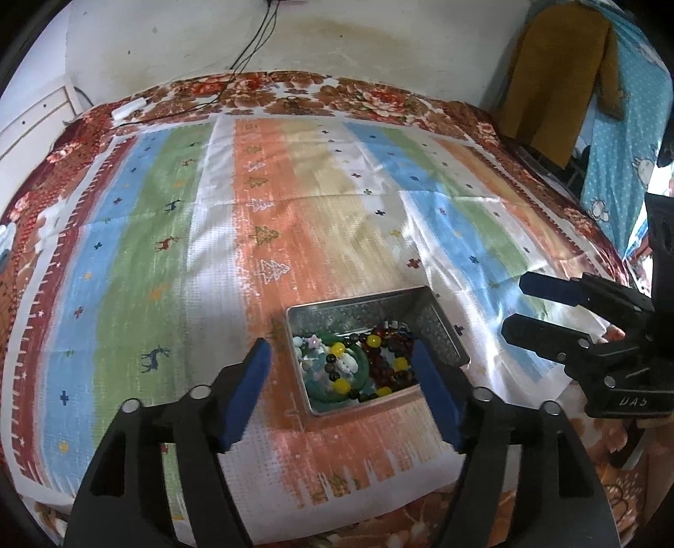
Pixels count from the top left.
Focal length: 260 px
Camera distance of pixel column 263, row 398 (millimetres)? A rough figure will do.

About 206 millimetres

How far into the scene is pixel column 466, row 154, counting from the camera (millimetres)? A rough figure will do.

About 784 millimetres

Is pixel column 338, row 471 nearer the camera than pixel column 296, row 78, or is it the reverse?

Pixel column 338, row 471

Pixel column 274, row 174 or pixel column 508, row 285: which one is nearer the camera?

Pixel column 508, row 285

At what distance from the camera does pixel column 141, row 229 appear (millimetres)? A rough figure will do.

About 292 millimetres

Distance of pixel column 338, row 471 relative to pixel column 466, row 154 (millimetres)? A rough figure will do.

About 977 millimetres

